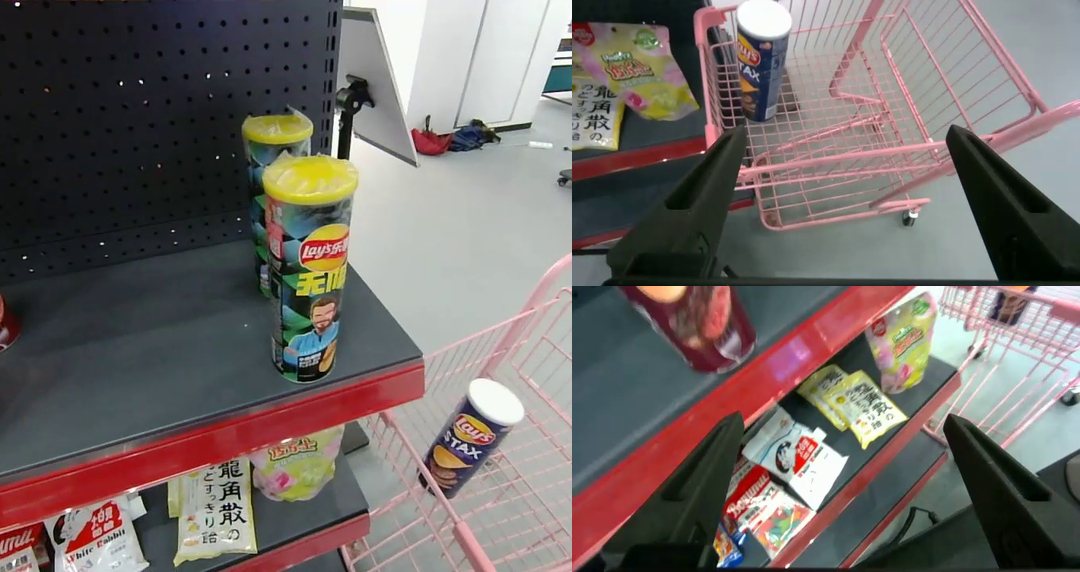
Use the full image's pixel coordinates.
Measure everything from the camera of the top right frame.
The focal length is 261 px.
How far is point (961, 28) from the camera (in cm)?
153.2
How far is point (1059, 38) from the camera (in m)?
1.69
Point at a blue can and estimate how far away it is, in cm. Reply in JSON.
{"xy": [761, 60], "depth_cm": 33.7}
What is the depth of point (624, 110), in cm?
56.9
